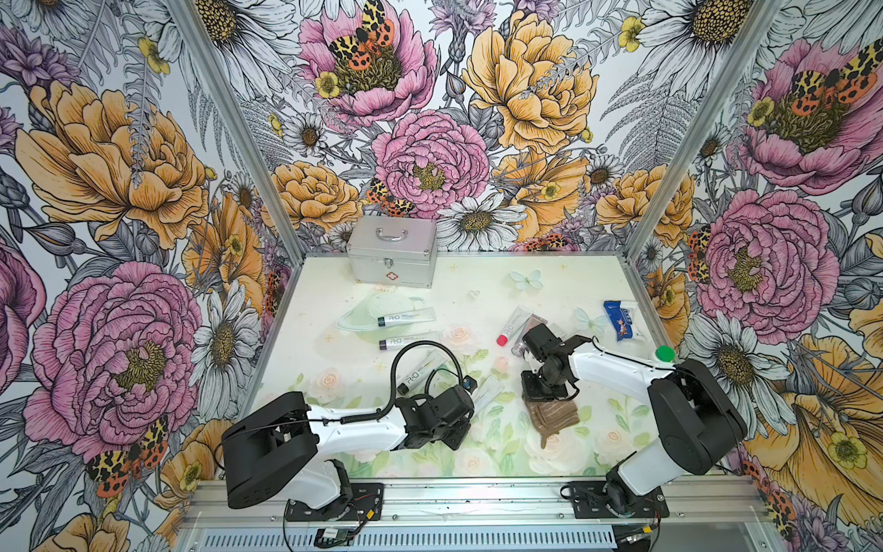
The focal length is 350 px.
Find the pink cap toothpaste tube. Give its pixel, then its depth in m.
(521, 315), 1.066 m
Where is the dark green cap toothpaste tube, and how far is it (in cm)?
(414, 316), 105.4 cm
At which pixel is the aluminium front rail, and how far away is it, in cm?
(744, 522), 73.6 cm
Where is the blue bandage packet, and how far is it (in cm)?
(622, 321), 101.9 cm
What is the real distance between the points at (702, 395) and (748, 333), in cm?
43.0
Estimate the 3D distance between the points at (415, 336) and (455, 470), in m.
0.366
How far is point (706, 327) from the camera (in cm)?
91.9
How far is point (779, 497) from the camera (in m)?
0.721
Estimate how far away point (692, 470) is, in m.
0.465
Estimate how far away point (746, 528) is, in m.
0.729
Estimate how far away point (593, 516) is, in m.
0.736
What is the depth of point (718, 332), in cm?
88.0
